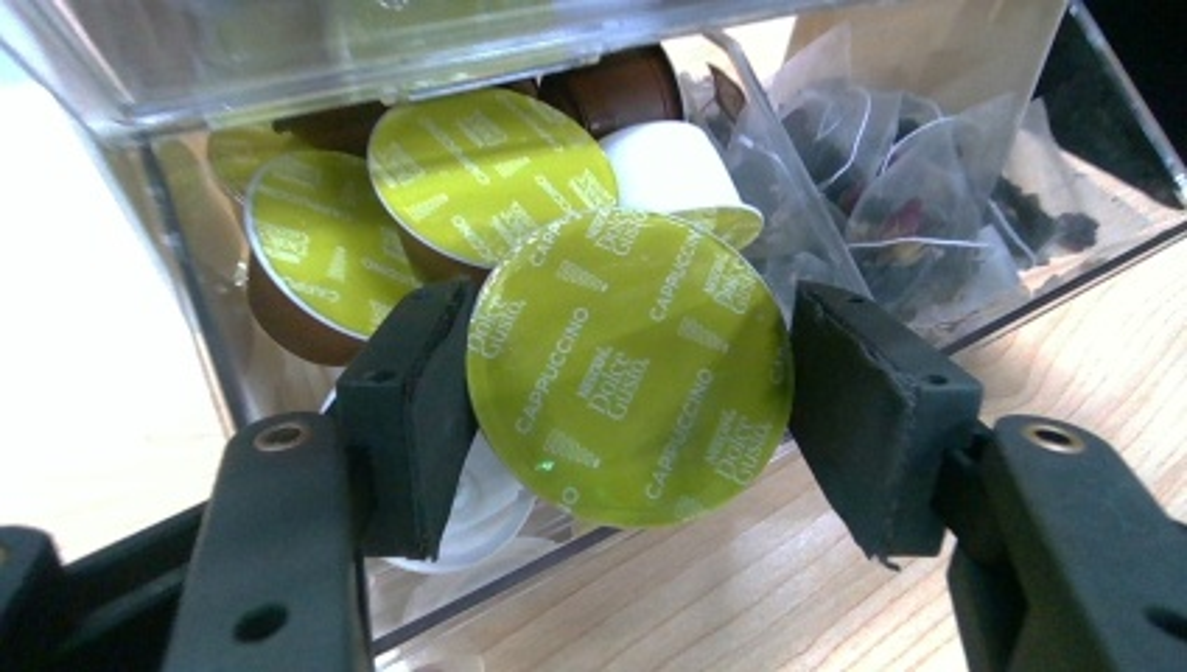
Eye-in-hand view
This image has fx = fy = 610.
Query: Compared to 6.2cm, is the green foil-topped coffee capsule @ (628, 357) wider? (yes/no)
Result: No
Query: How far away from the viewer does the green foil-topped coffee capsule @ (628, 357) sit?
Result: Depth: 3.4in.
